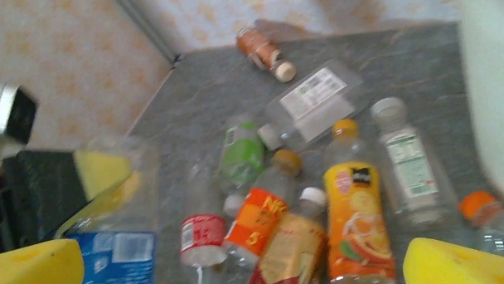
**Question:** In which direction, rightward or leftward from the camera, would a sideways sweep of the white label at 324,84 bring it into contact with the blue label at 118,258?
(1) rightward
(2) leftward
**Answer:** 2

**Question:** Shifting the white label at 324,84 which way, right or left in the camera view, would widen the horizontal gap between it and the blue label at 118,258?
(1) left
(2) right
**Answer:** 2

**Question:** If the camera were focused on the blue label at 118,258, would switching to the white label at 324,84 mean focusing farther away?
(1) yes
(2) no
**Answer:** 1

